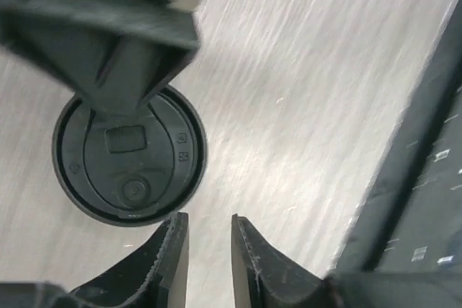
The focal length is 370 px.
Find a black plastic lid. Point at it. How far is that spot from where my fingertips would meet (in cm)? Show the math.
Where the fingertips would meet: at (208, 221), depth ≈ 14.9 cm
Black plastic lid: at (129, 170), depth ≈ 20.2 cm
Forward = object depth - fingertip depth = 20.2 - 14.9 = 5.3 cm
Right of the fingertips ≈ -4.5 cm
Down from the fingertips ≈ -2.2 cm
Straight-line distance = sqrt(forward^2 + right^2 + down^2) = sqrt(5.3^2 + (-4.5)^2 + (-2.2)^2) = 7.3 cm
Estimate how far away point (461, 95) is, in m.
0.333
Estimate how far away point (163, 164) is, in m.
0.203
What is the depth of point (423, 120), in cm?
33.6
